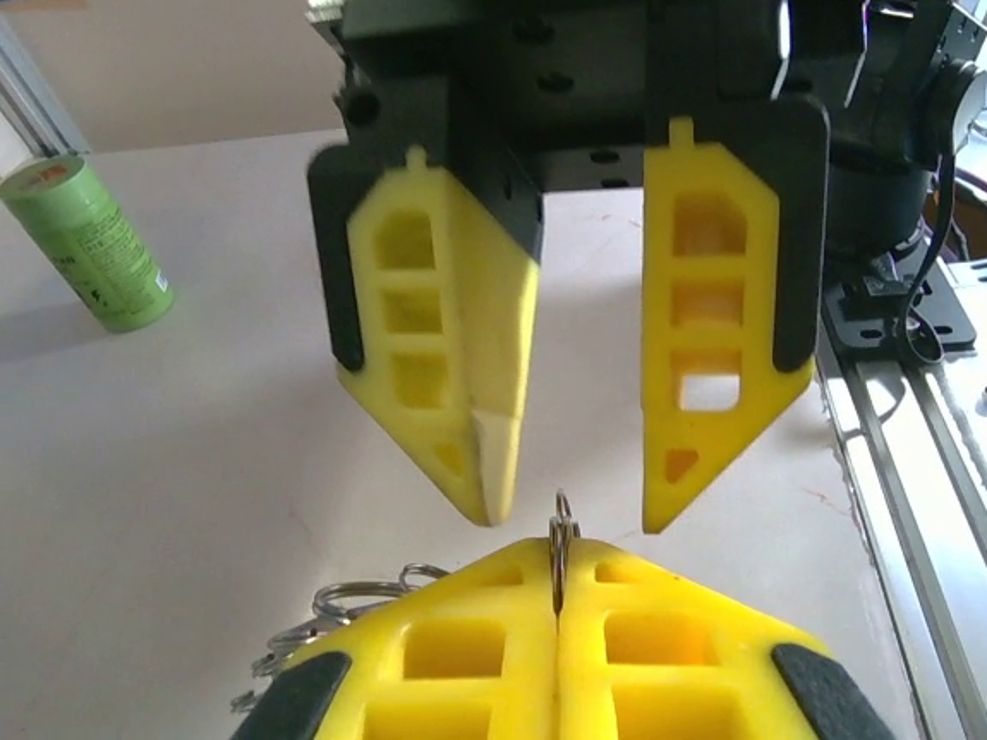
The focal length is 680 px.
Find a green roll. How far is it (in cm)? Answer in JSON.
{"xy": [71, 215], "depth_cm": 39.1}
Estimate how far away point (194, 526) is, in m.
0.330
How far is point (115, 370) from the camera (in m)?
0.425
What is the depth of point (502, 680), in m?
0.061
